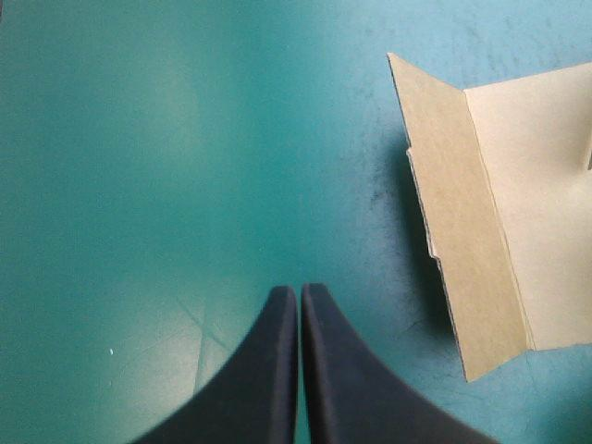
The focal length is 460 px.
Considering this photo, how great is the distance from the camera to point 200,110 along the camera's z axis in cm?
36.5

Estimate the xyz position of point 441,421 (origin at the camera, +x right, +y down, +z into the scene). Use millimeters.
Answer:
(20, 30, 62)

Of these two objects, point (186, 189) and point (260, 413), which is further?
point (186, 189)

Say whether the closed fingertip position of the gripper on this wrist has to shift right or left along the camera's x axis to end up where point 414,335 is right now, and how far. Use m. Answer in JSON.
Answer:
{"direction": "right", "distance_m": 0.079}

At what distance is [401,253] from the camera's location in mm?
315

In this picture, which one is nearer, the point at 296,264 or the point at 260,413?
the point at 260,413

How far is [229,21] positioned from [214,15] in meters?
0.016

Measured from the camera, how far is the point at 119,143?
370 millimetres

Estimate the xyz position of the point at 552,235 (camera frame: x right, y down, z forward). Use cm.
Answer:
(16.9, 2.3, 30.1)

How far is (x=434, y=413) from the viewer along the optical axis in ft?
0.210

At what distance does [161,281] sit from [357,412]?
29.5cm

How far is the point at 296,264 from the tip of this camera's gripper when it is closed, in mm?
205

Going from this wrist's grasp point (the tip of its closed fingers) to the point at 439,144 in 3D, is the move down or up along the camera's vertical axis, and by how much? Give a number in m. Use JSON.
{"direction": "up", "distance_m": 0.062}

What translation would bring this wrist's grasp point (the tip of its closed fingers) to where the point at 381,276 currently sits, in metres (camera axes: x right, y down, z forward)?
(0.059, 0.021, 0.194)

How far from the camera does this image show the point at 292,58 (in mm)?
362

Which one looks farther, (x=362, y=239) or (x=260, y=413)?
(x=362, y=239)

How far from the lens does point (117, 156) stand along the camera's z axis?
0.368 meters

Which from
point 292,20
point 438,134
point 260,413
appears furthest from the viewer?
point 292,20

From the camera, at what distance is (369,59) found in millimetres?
351

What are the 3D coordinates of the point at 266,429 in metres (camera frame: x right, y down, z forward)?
(-0.003, 0.030, 0.060)

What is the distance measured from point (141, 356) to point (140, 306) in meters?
0.035

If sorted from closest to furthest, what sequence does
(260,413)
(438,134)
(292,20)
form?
(260,413), (438,134), (292,20)

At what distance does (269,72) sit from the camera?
14.26 inches

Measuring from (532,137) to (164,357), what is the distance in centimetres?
29.8

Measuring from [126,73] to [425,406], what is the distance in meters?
0.379

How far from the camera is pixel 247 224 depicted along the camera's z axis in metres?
0.337

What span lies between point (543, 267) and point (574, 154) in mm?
80
